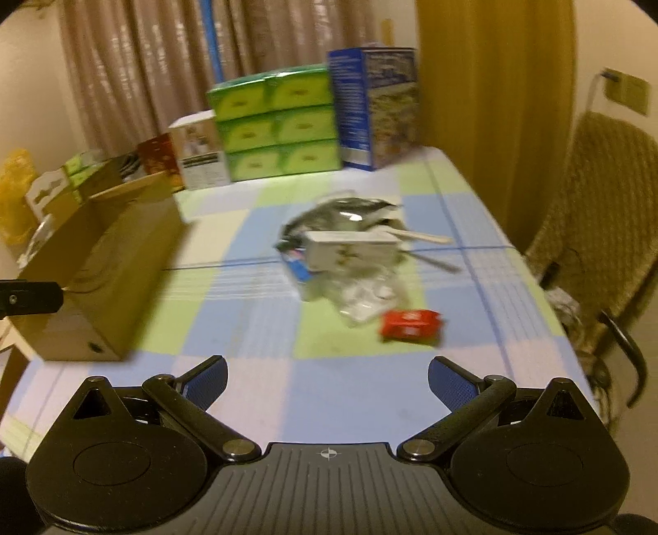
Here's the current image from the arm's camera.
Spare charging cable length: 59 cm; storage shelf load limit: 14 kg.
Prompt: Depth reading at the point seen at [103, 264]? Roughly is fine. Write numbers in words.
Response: three hundred fifteen millimetres

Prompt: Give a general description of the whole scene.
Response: A black two-fingered gripper points toward a table in a room with curtains. Stacked green packs and several boxes stand toward the back, while a small pile of mixed items and a red packet lie near the middle.

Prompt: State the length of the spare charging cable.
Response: 59 cm

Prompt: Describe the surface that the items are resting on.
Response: They are on a table covered with a blue, green and white checked cloth.

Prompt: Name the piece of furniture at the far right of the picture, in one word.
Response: Chair

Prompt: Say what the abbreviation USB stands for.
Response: Universal Serial Bus

